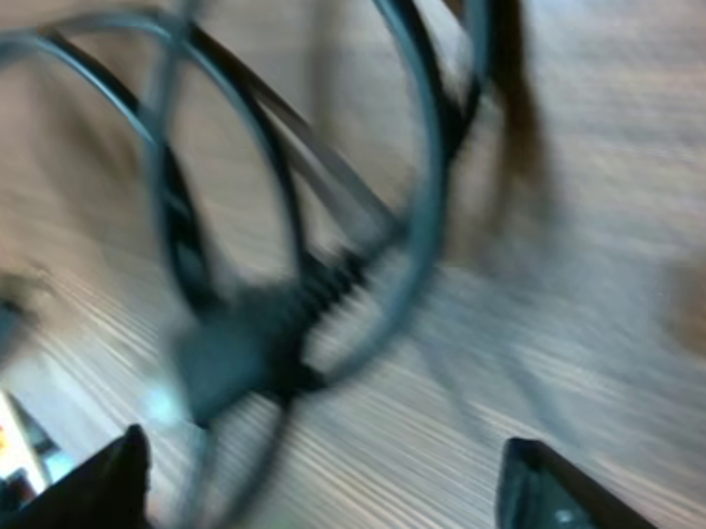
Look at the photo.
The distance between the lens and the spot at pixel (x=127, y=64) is 18.6 centimeters.
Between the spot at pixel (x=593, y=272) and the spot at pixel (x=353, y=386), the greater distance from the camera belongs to the spot at pixel (x=353, y=386).
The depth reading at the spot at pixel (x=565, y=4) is 8.9 centimeters.
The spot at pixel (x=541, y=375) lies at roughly 12.3 centimeters from the camera.
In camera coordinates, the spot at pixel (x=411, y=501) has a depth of 17.9 centimeters.
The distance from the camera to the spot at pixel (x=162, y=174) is 19.4 centimeters.
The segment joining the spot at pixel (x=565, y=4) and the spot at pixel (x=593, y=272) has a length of 4.4 centimeters.
